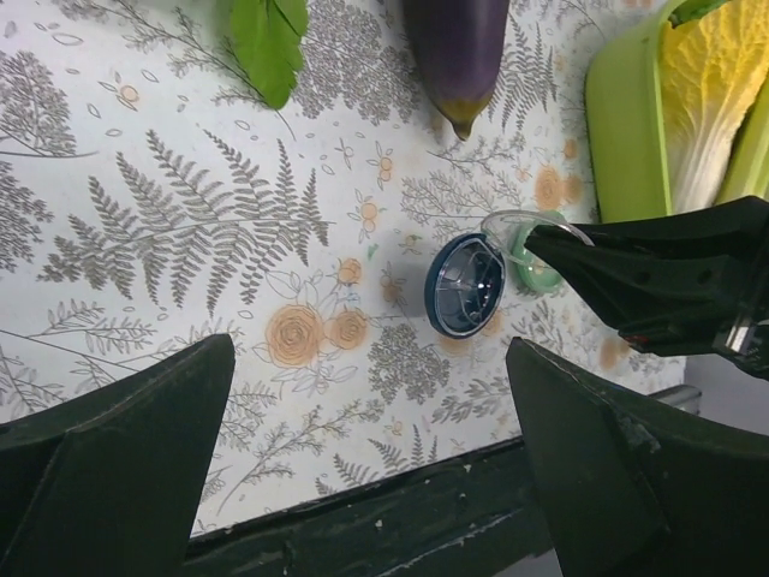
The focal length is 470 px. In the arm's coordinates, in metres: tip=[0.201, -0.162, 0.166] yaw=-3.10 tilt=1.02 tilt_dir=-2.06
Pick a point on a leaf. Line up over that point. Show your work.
Leaf: at (268, 30)
Spot straight below the gripper: (207, 314)
Error right in the image: about 0.030 m
Error up in the image: about 0.159 m
Image right, in the arm's axes = (cos(yaw), sin(yaw)) = (cos(-3.10), sin(-3.10)) = (-0.999, -0.042)
Image up, in the arm's axes = (-sin(yaw), cos(yaw)) = (0.042, -0.999)
Move = error right * image right + error up * image up = 0.030 * (-0.999, -0.042) + 0.159 * (0.042, -0.999) = (-0.023, -0.160) m
Goal = tip + move = (0.201, -0.162) + (-0.023, -0.160) = (0.178, -0.322) m
Length of the move = sqrt((-0.023)^2 + (-0.160)^2) = 0.162 m
Lined up before moving (within 0.02 m)? 0.162 >= 0.02, so no
